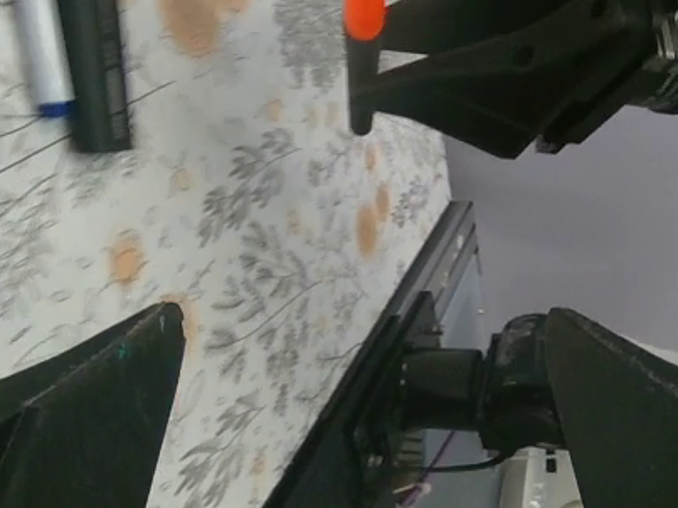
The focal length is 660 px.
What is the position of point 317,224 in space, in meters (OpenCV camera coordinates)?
(-0.013, -0.018, 0.400)

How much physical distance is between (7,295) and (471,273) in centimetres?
59.6

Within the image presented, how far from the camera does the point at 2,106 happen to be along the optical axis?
0.670ft

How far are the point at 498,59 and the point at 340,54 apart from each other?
0.678 feet

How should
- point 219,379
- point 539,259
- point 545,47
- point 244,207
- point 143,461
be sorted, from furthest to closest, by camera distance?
point 539,259 > point 244,207 > point 219,379 > point 545,47 > point 143,461

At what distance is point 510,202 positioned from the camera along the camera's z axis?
0.726m

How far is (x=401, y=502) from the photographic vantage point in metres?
0.519

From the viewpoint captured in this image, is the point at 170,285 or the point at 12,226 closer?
the point at 12,226

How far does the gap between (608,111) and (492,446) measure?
28.4 centimetres

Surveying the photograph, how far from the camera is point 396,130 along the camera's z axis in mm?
534

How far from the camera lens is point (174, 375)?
0.147 m

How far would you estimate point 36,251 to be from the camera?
215mm

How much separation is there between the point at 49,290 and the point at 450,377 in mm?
325

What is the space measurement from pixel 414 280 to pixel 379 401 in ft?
0.420

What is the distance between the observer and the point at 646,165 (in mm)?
653

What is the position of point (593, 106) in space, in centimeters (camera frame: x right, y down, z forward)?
(10.2, -5.9, 25.8)

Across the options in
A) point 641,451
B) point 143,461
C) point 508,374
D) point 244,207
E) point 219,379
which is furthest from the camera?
point 508,374

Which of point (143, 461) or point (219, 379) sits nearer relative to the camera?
point (143, 461)

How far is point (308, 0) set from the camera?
396mm

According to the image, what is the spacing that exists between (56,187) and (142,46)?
0.073 m

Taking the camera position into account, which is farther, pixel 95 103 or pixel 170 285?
pixel 170 285

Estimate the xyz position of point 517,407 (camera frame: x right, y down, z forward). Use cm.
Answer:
(11.9, 10.3, 43.7)

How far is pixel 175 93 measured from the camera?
28.0 centimetres
